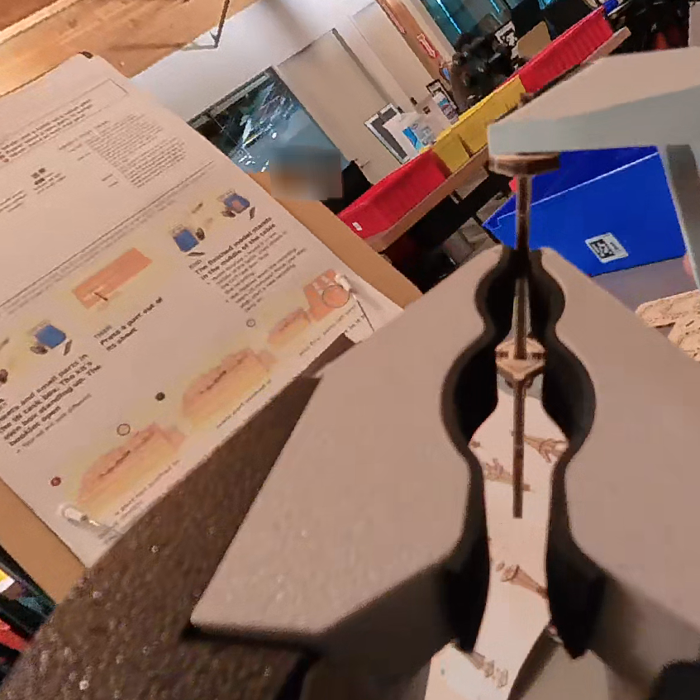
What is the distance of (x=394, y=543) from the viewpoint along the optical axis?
0.244 ft

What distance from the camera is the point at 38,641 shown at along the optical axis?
0.074 meters

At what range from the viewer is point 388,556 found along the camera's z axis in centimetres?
7.3

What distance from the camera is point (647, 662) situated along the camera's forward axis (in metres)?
0.065

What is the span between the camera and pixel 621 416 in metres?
0.084

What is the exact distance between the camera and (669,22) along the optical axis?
3395 mm

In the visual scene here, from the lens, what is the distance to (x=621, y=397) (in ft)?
0.283

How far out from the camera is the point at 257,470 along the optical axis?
8.8cm

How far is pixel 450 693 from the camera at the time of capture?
1.106ft
